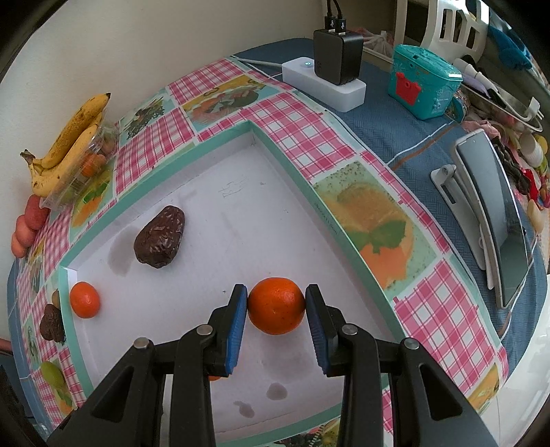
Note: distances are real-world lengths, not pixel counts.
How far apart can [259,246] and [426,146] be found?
0.213m

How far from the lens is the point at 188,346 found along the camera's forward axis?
64 mm

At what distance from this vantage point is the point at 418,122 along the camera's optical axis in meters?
0.189

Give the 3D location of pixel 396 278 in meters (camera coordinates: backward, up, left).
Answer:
(-0.140, -0.032, -0.094)

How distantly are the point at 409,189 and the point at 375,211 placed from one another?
46mm

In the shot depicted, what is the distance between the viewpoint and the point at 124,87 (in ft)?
0.840

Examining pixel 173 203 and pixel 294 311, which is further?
pixel 173 203

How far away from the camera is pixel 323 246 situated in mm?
154

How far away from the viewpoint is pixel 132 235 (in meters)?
0.185

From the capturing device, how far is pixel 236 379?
0.425 ft

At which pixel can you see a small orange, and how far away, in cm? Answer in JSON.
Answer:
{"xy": [276, 305], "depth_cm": 10.8}

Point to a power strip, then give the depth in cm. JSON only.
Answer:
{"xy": [323, 82], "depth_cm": 19.4}

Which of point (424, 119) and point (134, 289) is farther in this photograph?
point (424, 119)

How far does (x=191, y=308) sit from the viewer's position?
152mm

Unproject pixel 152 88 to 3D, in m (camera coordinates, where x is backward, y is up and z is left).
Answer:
(-0.295, 0.299, 0.246)

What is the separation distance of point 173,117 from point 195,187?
6.43 inches

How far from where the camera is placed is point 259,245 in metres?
0.162

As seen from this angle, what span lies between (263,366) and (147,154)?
0.866 feet

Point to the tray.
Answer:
(73, 330)
